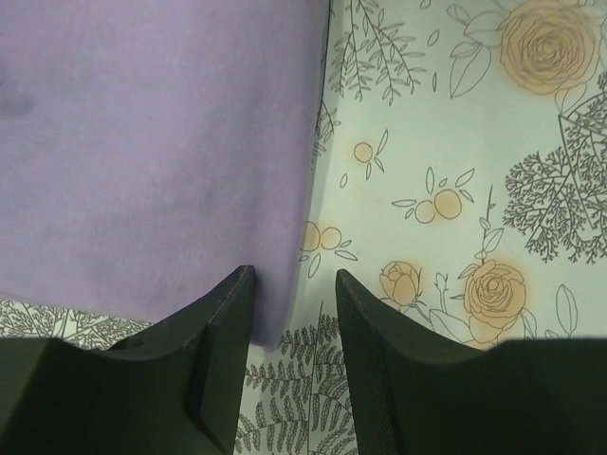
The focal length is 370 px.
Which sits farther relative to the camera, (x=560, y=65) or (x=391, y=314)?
(x=560, y=65)

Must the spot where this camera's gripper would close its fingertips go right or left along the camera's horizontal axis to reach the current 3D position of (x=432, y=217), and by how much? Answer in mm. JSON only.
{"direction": "right", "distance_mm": 59}

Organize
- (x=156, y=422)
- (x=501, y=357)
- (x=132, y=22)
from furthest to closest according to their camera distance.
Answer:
(x=132, y=22) → (x=156, y=422) → (x=501, y=357)

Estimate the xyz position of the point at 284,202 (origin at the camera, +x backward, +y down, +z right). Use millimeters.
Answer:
(-155, -12, -5)

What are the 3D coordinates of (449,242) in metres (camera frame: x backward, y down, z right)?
(-0.157, 0.005, 0.065)

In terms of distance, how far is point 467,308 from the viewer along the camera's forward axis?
15.7 centimetres

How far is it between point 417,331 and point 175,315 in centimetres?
5.9

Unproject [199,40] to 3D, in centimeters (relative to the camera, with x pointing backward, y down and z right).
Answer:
(-15.0, -7.7, -3.9)

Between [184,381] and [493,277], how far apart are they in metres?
0.140

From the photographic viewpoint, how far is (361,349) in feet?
0.287

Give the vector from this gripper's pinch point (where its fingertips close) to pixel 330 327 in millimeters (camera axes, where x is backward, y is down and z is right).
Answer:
(-10, 23, 16)

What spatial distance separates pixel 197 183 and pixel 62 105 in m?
0.069

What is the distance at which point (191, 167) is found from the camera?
154 mm

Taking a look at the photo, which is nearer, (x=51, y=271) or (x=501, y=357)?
(x=501, y=357)

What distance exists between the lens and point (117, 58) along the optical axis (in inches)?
6.08

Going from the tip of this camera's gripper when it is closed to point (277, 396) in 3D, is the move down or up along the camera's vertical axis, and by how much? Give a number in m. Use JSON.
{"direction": "down", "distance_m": 0.054}

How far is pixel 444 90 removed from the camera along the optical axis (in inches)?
6.18

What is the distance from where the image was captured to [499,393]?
0.035 metres

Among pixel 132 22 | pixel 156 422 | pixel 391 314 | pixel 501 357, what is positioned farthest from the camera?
pixel 132 22

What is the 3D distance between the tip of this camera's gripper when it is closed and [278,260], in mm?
11

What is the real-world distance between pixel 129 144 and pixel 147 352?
0.382ft

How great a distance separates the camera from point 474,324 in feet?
0.514

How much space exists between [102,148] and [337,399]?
148mm

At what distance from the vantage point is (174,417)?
0.060m

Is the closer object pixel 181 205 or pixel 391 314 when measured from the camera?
pixel 391 314

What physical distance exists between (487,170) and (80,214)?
17.5 centimetres

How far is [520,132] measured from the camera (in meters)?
0.156
